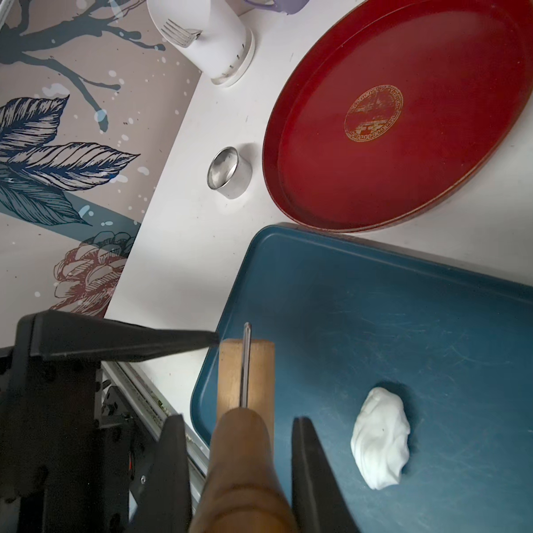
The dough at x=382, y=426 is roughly 4.4 cm across.
